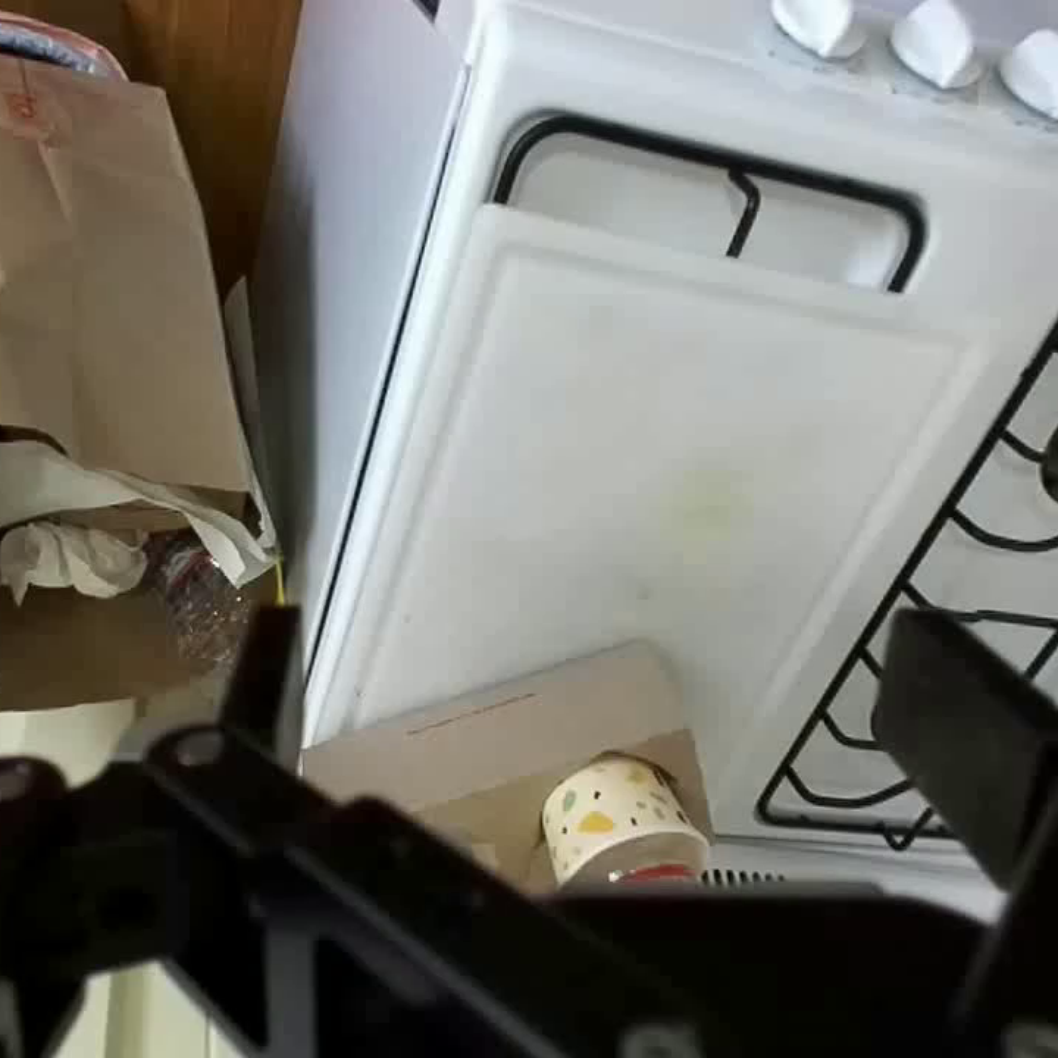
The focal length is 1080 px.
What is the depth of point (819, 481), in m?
0.584
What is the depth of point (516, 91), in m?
0.439
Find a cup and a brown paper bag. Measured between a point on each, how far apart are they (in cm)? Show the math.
Cup: pixel (614, 810), depth ≈ 55.8 cm
Brown paper bag: pixel (53, 265), depth ≈ 67.5 cm
Offset in the image plane ≈ 45.2 cm
Depth offset = 67.5 - 55.8 = 11.7 cm
Straight-line distance = √(offset in the image plane² + depth offset²) = √(45.2² + 11.7²) = 46.7 cm
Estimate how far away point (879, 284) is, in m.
0.526
